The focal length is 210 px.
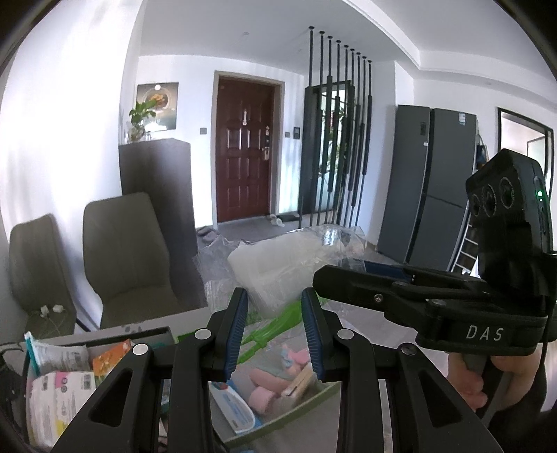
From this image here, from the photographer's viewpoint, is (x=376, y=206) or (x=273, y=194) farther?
(x=273, y=194)

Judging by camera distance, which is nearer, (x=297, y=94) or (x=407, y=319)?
(x=407, y=319)

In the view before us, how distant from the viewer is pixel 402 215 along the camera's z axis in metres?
1.953

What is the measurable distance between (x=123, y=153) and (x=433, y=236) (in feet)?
8.155

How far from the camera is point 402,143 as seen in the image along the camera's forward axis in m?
1.754

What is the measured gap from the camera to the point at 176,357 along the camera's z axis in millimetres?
59

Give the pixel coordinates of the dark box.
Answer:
(151, 334)

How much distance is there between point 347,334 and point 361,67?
2.718 m

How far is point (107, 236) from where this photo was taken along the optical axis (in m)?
0.749

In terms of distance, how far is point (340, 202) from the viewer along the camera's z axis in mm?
2276

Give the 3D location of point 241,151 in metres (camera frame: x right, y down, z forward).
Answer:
(-0.532, -1.197, 2.853)

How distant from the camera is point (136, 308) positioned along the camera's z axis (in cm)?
77.9

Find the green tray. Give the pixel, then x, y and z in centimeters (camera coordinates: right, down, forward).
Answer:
(315, 400), at (5.1, 22.8, 22.3)

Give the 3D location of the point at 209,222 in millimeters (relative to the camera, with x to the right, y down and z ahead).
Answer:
(-943, -171, 2823)

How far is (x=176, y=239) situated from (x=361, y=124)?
2130 millimetres

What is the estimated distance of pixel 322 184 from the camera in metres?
1.957

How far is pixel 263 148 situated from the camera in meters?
3.027

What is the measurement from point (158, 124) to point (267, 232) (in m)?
1.961

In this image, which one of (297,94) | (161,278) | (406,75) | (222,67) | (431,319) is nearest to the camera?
(431,319)
